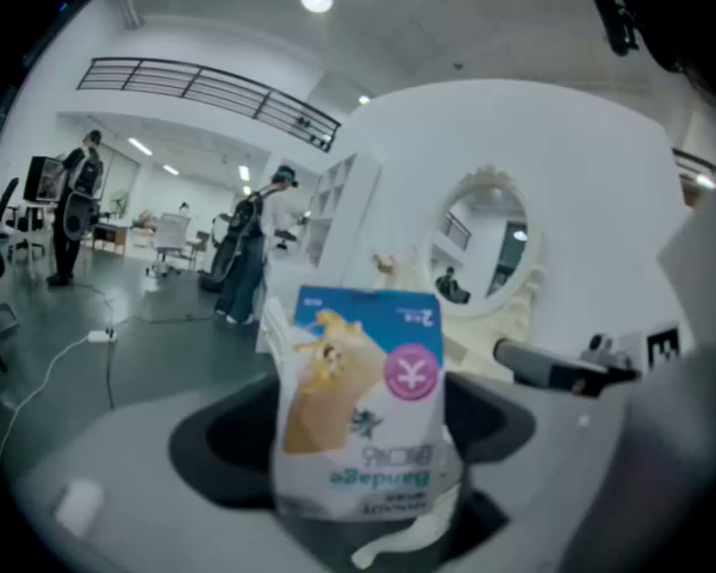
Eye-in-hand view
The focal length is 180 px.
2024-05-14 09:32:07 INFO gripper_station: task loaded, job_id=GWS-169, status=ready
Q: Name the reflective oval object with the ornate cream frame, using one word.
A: Mirror
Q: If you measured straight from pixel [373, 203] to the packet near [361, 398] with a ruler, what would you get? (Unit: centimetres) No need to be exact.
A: 151
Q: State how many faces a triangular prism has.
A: A triangular prism has five faces.
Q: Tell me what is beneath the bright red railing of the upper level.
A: The railing is black rather than red, and beneath it is a white wall.
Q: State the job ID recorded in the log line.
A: The job ID in the log line is GWS-169.
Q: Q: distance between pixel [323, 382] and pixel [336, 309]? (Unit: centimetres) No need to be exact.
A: 4
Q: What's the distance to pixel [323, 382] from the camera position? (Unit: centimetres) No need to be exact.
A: 9
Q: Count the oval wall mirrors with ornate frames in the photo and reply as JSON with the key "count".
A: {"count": 1}
